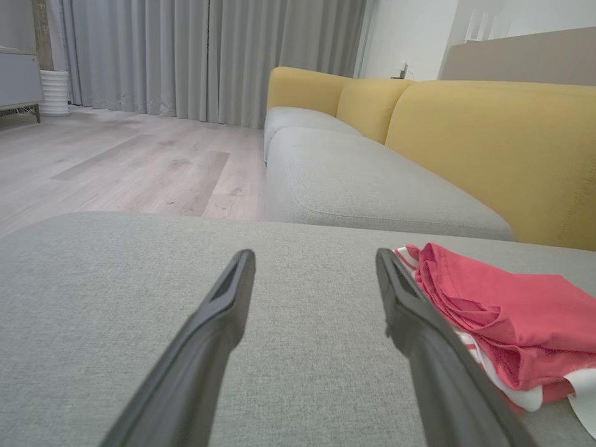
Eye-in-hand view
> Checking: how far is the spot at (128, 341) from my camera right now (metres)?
Estimated at 0.212 m.
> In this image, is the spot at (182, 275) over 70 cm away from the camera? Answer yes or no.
no
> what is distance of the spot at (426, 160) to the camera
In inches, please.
Estimated at 47.6 in.
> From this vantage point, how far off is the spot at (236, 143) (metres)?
Approximately 2.705 m.
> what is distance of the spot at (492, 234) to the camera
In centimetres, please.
Maybe 66.9 cm.
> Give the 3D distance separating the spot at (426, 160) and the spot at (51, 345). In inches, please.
That's roughly 49.8 in.
